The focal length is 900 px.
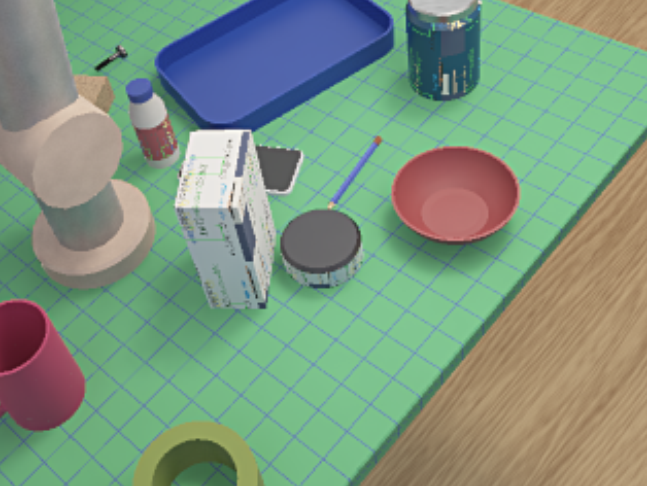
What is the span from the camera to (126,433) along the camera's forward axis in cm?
86.9

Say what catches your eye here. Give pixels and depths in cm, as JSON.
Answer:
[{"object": "bowl", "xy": [456, 194], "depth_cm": 100.1}, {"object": "tray", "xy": [275, 52], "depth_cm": 118.1}, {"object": "can", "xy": [322, 248], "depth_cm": 93.7}]

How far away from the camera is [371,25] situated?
1190 millimetres

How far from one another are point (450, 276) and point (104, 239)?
1.212 ft

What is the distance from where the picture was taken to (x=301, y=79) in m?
1.143

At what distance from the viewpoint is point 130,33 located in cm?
124.9

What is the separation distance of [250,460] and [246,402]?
9.5cm

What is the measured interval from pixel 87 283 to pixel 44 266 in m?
0.055

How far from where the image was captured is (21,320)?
865 millimetres

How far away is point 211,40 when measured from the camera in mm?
1208

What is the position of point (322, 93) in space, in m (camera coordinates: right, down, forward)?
(-0.001, -0.187, 1.127)

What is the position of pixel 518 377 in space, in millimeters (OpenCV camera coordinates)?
(389, 271, 1908)

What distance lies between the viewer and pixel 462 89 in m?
1.077

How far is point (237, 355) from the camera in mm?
910
